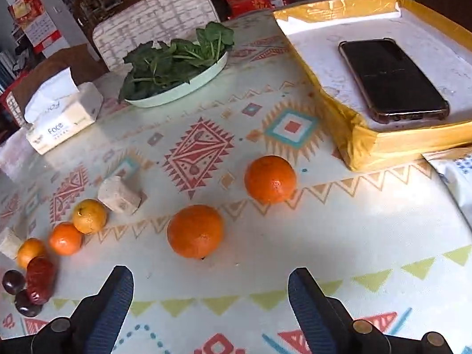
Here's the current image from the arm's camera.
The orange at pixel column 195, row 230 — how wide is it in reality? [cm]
The orange at pixel column 195, row 230: about 3.8 centimeters.
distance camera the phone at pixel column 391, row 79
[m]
Close to 0.201 meters.
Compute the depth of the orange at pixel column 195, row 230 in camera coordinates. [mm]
I'd say 168 millimeters.
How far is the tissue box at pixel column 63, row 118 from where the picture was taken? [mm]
I'd estimate 404 millimeters.
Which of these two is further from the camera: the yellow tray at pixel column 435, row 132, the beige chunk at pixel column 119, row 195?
I think the beige chunk.
